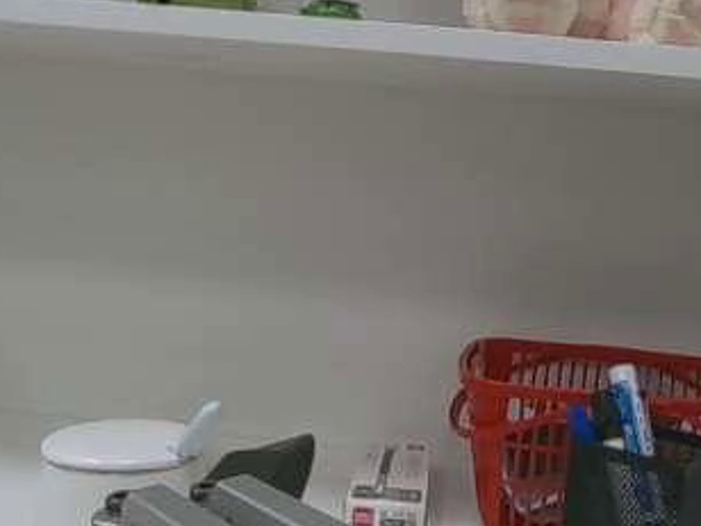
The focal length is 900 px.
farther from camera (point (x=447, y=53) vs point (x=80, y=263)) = point (x=80, y=263)
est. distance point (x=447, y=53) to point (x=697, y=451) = 28.6 centimeters
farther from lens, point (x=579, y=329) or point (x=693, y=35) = point (x=579, y=329)
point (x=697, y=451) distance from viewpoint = 52.7 centimeters
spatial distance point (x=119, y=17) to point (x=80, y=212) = 30.8 centimeters
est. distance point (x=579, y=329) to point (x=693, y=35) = 30.0 centimeters
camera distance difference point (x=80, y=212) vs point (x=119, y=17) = 27.2 centimeters
